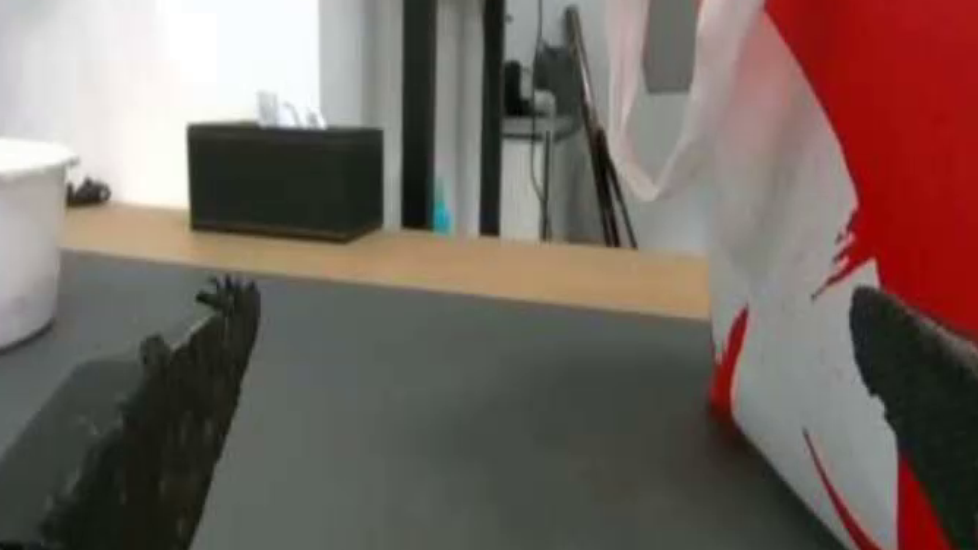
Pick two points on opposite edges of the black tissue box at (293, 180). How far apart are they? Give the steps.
Physical size ≈ 22.7 cm
Edge pixels: (190, 176), (383, 185)
Apparent size = √((383 − 190)² + (185 − 176)²) = 193 px
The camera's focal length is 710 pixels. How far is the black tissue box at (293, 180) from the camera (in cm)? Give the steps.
Distance = focal length × physical size / apparent size = 710 × 22.7 / 193 = 83.5 cm
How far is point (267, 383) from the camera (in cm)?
45.6
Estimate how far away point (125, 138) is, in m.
0.996
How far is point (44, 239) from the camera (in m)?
0.471
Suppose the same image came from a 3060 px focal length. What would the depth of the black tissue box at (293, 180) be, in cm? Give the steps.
Distance = focal length × physical size / apparent size = 3060 × 22.7 / 193 = 359.9 cm
